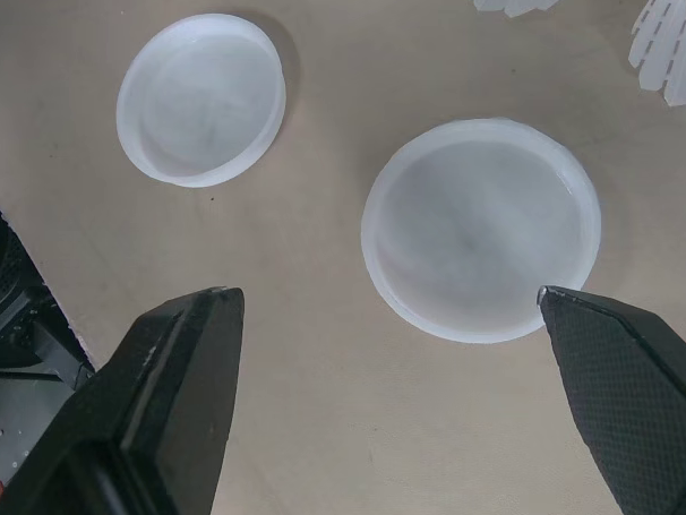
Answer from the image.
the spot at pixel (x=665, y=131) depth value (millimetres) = 127
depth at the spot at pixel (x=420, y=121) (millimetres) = 150
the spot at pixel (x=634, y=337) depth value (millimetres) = 68
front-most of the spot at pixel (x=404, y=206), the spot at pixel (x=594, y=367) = spot at pixel (x=594, y=367)
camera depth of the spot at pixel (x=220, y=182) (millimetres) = 164
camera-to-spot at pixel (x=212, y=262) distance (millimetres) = 160
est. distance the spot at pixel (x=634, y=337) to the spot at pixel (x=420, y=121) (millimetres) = 102
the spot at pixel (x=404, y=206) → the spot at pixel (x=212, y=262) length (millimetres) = 72
